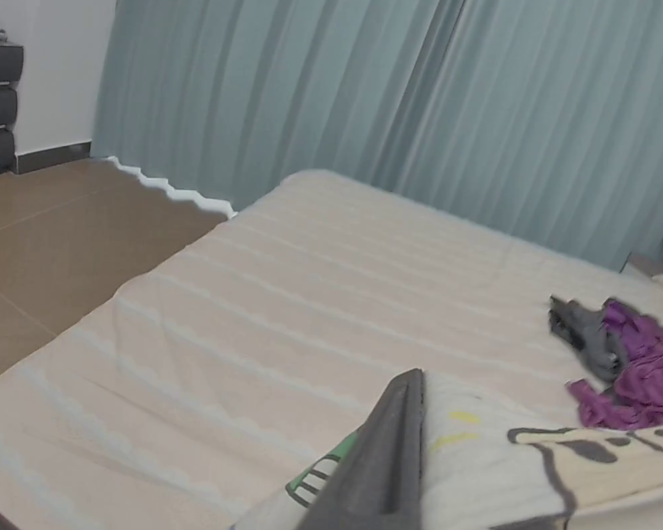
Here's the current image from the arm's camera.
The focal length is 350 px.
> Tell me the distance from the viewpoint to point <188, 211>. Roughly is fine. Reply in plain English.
Estimated at 5 ft.
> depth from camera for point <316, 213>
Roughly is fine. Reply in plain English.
Somewhere near 3 ft.
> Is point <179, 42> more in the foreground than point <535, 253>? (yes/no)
no
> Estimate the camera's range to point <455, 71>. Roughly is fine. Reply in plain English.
I'd estimate 4 ft.
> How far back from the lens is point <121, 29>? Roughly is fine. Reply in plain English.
Point <121, 29> sits about 5 ft away.
